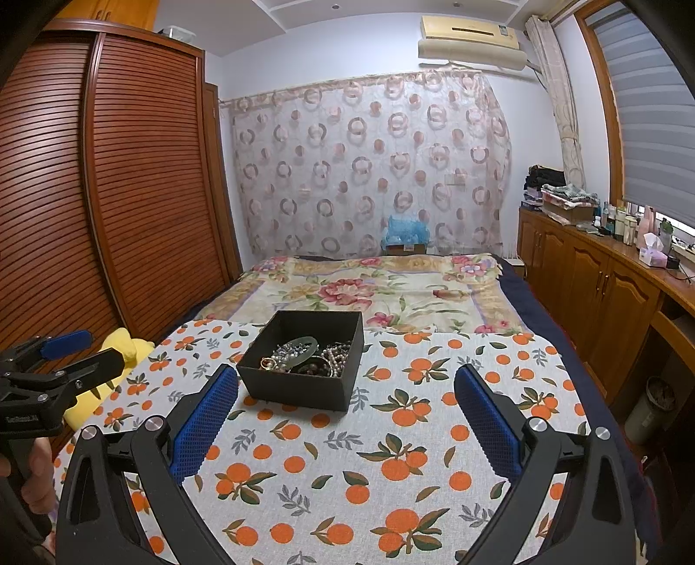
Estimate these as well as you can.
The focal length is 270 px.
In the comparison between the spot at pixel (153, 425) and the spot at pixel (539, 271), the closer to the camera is the spot at pixel (153, 425).
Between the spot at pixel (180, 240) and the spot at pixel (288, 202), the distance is 1.26 m.
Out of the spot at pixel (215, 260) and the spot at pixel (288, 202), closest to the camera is the spot at pixel (215, 260).
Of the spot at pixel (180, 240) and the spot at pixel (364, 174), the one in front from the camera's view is the spot at pixel (180, 240).
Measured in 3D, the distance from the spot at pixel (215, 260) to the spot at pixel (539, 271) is 2.15 m.
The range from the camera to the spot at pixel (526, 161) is 1.62 m.
